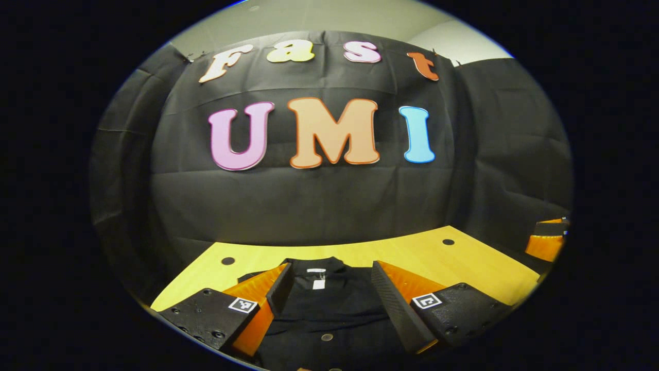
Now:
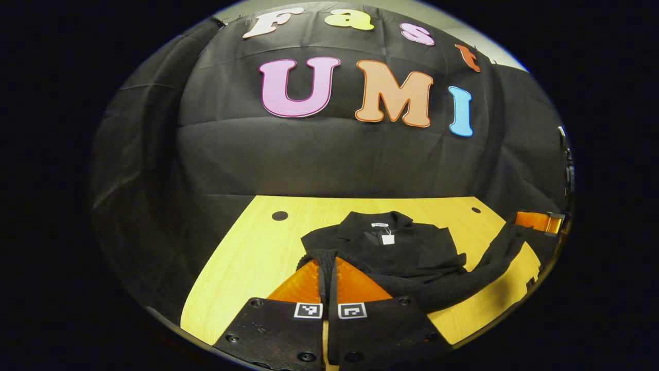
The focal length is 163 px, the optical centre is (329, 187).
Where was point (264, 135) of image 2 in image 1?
[215, 187]
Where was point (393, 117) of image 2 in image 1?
[333, 159]
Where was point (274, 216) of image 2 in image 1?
[223, 261]
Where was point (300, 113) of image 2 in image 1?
[242, 166]
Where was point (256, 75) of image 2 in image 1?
[206, 126]
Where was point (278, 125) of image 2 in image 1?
[225, 179]
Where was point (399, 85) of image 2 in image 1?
[336, 120]
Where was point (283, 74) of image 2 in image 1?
[227, 126]
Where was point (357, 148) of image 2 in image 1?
[297, 195]
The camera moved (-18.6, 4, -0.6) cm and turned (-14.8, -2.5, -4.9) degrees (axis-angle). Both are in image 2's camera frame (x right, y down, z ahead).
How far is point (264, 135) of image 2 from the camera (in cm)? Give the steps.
Match in image 1: (215, 187)
Lens distortion: too large to triangulate
Depth ≈ 53.3 cm
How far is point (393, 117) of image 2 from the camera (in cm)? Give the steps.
Match in image 1: (333, 159)
Lens distortion: too large to triangulate
Depth ≈ 51.9 cm
